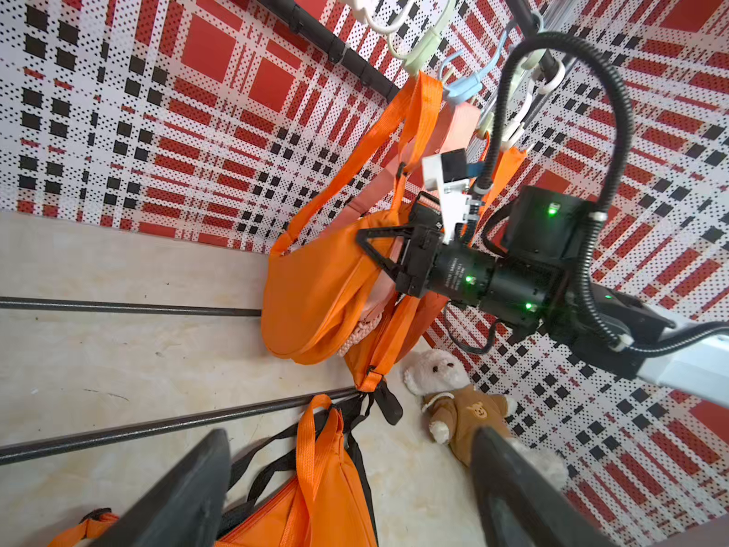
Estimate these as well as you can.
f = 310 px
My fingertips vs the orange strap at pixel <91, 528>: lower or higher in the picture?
higher
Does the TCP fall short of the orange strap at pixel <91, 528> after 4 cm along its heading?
yep
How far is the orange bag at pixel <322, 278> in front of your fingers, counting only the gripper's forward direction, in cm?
28.6 cm
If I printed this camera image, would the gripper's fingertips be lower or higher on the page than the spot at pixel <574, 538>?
higher
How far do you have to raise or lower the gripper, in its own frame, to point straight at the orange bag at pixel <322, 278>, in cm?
9.8 cm down
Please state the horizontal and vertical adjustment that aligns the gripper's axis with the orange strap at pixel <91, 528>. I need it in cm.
21.6 cm to the left, 20.6 cm down
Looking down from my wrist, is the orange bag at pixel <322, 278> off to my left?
yep
